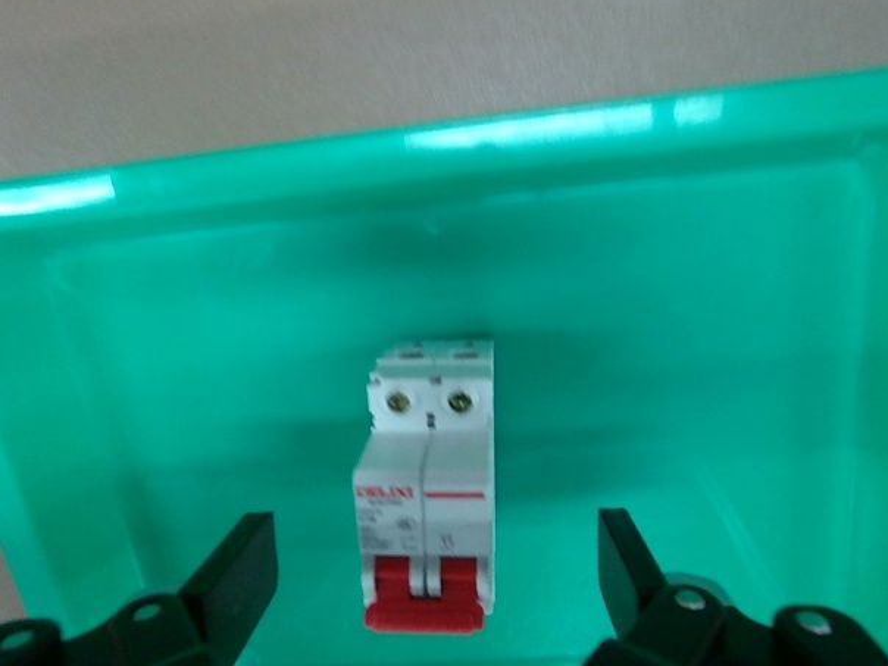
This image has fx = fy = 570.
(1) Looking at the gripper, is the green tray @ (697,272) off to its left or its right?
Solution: The green tray @ (697,272)? right.
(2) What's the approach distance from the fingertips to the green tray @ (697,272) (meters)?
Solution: Estimated 0.04 m.
